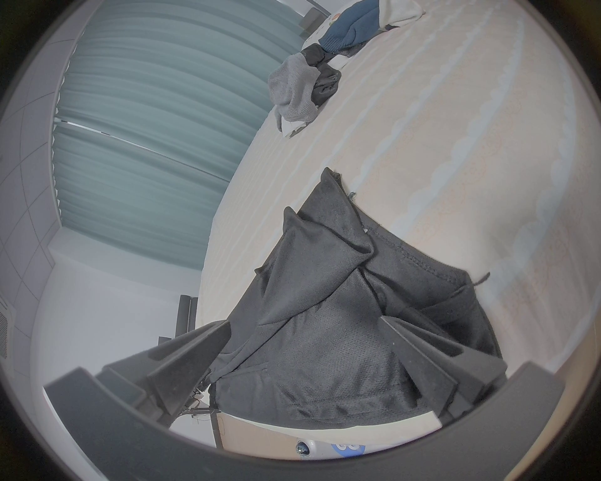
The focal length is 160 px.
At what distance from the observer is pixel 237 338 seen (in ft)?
0.916

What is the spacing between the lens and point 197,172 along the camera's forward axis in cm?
135.7

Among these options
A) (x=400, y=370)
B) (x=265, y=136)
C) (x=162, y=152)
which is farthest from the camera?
(x=162, y=152)

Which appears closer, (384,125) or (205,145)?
(384,125)

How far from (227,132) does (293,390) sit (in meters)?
1.670

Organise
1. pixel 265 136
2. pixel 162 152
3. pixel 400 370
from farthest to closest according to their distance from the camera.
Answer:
pixel 162 152 → pixel 265 136 → pixel 400 370

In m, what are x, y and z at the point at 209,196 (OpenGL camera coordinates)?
(-0.981, 0.479, -1.573)

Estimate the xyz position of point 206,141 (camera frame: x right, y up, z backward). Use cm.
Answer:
(-84.8, 89.8, -118.8)

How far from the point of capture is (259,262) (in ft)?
0.990

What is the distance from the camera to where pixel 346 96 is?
0.761 feet

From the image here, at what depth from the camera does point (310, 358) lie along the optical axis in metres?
0.130

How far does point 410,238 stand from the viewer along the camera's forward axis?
0.354 feet

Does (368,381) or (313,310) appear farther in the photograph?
(313,310)

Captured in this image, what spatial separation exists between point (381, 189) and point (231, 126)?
1559 mm

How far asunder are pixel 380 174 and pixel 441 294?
0.119 meters

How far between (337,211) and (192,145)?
1.656 m

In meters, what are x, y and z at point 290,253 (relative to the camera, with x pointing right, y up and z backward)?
(-0.012, -0.015, -0.203)

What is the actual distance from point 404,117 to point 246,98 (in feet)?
4.915

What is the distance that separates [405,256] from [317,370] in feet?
0.393

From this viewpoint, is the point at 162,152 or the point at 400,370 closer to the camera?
the point at 400,370

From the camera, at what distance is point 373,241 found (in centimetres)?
13.0

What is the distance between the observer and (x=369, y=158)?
0.524 feet

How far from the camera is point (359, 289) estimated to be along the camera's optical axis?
0.120 meters
